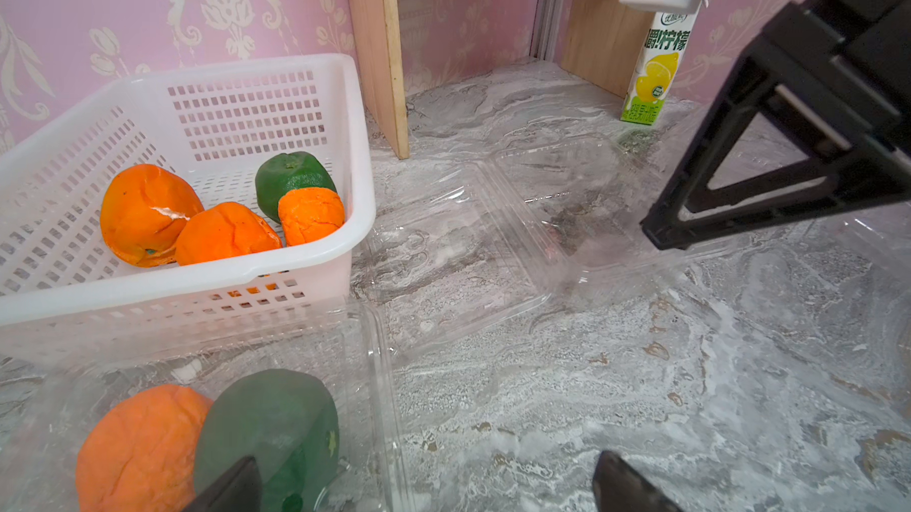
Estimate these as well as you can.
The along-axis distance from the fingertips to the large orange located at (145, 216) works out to 20.2 centimeters.
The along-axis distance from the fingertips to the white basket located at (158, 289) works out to 7.5 centimeters.
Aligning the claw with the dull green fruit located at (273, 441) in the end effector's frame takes 7.0 centimeters left and 4.2 centimeters down.
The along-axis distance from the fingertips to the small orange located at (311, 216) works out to 19.2 centimeters.
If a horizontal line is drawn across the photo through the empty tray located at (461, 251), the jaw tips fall below it.
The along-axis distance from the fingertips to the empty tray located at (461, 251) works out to 23.5 centimeters.
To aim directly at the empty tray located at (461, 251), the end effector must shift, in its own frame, down.
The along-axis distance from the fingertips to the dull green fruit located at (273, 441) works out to 4.2 centimeters.
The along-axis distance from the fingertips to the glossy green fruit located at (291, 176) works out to 25.2 centimeters.
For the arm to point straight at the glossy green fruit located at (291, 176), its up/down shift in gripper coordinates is 2.5 centimeters up.
